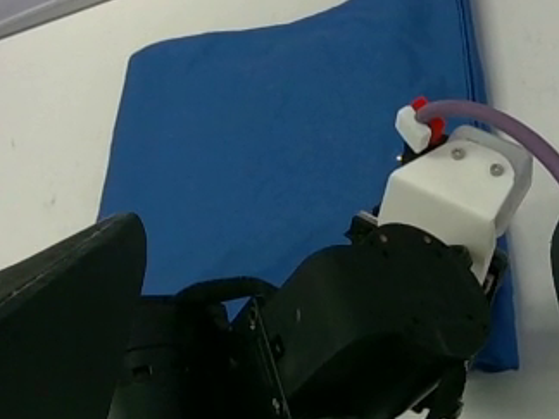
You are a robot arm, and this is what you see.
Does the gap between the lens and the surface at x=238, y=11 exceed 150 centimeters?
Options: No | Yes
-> No
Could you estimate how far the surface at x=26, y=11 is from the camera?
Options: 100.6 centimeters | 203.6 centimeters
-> 100.6 centimeters
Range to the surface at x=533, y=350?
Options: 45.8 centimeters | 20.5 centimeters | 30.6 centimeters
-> 45.8 centimeters
